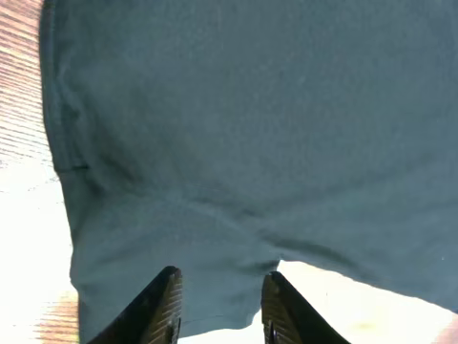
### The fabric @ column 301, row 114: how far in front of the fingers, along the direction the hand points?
Around 16.1 cm.

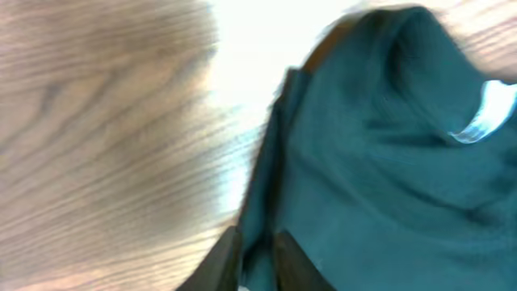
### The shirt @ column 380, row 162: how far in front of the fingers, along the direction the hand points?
Around 9.3 cm.

